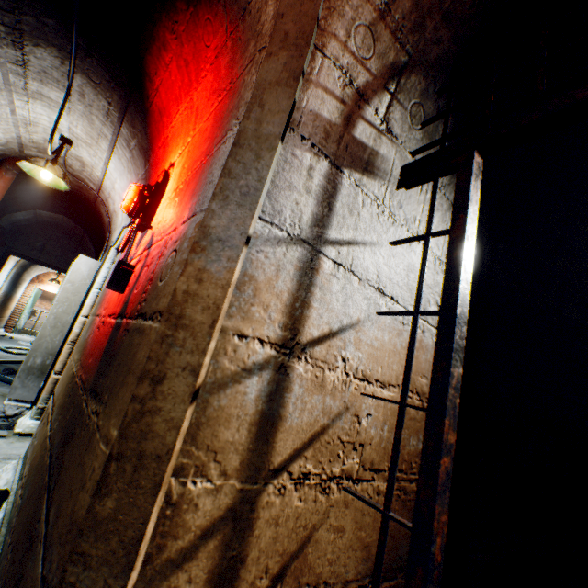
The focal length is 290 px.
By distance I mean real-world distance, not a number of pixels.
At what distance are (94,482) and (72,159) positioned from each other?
4387mm

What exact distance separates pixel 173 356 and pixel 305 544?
68 centimetres

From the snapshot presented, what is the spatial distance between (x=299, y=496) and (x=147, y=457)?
457mm

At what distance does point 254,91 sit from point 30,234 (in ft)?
25.0

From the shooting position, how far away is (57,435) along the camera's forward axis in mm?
1335

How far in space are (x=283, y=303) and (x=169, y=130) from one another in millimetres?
1860

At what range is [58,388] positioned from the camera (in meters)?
2.18

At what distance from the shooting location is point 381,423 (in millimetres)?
1107

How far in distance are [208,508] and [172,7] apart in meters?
2.30

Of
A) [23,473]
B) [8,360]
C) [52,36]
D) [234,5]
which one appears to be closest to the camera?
[234,5]

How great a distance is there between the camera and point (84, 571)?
0.59 m

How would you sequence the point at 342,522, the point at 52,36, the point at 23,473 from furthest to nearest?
1. the point at 52,36
2. the point at 23,473
3. the point at 342,522

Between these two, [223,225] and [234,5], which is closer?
[223,225]

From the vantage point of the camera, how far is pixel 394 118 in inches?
48.7

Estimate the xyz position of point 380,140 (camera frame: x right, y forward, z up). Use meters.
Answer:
(0.35, 1.19, 0.63)

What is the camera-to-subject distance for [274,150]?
87 centimetres

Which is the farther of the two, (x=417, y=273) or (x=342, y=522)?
(x=417, y=273)

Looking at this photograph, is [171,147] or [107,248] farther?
[107,248]

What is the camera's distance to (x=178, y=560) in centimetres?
64

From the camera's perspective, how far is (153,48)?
1.87 m

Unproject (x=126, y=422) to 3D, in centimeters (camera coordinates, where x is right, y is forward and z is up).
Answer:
(-38, 67, -29)

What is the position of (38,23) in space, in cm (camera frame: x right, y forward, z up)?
(-179, 205, 189)

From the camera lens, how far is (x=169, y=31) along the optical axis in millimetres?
1706
